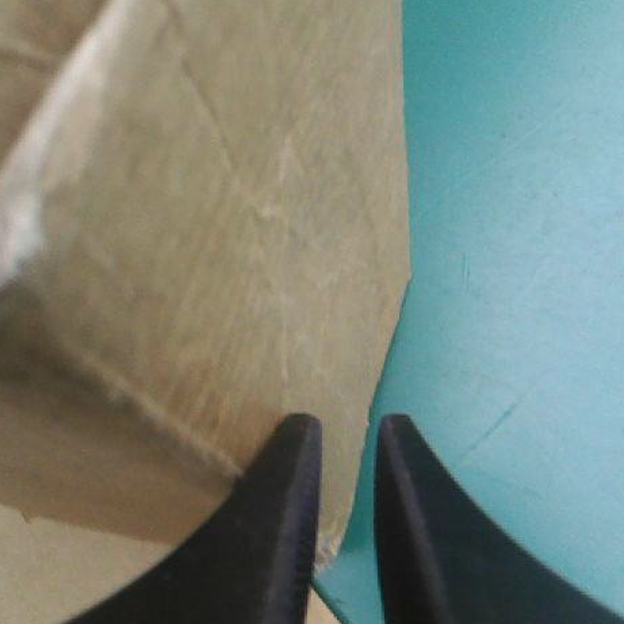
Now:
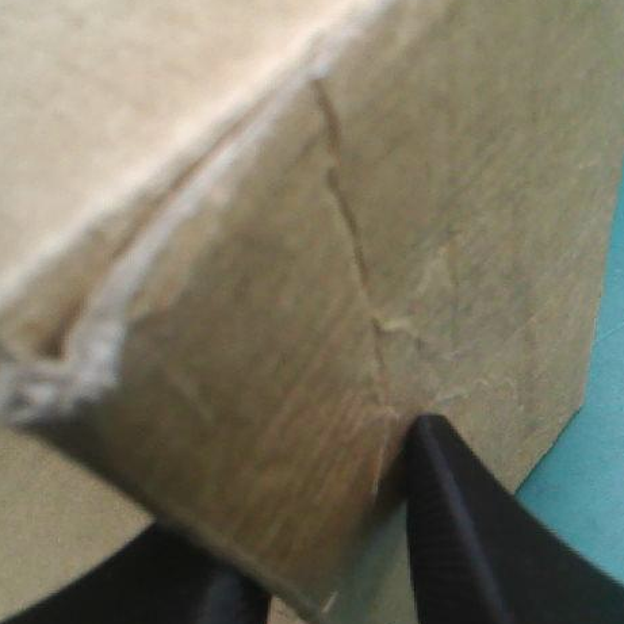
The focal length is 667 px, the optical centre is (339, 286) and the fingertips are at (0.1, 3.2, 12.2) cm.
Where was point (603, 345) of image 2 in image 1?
[430, 214]
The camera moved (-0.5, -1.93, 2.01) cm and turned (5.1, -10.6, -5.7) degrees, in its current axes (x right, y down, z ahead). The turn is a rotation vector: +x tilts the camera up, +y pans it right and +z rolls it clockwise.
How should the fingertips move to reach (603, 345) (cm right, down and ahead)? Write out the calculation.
In image 1: (430, 214)
Lens distortion: small
Without the rotation = (430, 214) rotated by (-5.1, 10.6, 5.7) degrees = (564, 288)
Disparity in y = 288 - 345 = -57 px
Pixels from centre = 288 - 286 = 2 px
Depth = (focal length * move down - pixels from centre * move ahead) / disparity = (667 * (-1.93) - 2 * 2.01) / (-57) = (-1287.31 - 4.02) / (-57) = -1291.33 / (-57) = 22.7 cm
Right of the camera = (x - centre x) * depth / focal length = (603 - 339) * 22.7 / 667 = 9.0 cm
Down from the camera = (y - centre y) * depth / focal length = (345 - 286) * 22.7 / 667 = 2.0 cm
Offset = (right, down, depth) - fingertips = (9.0, 2.0, 22.7) - (0.1, 3.2, 12.2) = (8.9, -1.2, 10.5) cm
Would closing now pinch that exact spot? no
